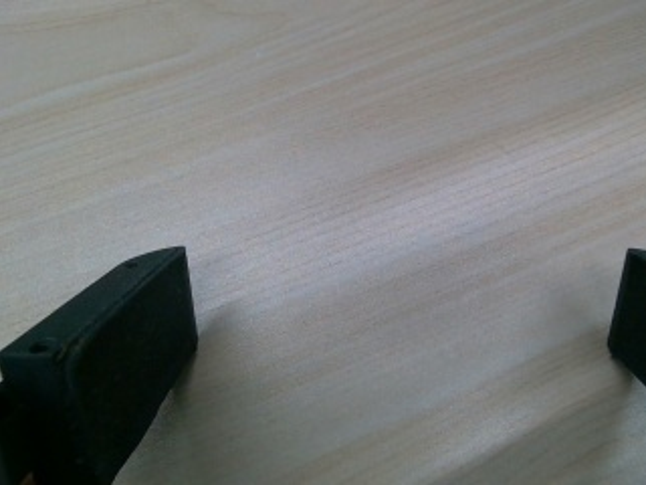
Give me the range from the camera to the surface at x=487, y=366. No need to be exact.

4 in

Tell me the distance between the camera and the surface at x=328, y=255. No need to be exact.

4 in

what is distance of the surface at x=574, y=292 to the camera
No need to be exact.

4 in

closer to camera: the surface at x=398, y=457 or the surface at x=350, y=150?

the surface at x=398, y=457

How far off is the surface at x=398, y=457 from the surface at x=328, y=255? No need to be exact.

2 in

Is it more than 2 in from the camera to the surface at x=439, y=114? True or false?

true

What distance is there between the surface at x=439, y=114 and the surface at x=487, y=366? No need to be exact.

3 in

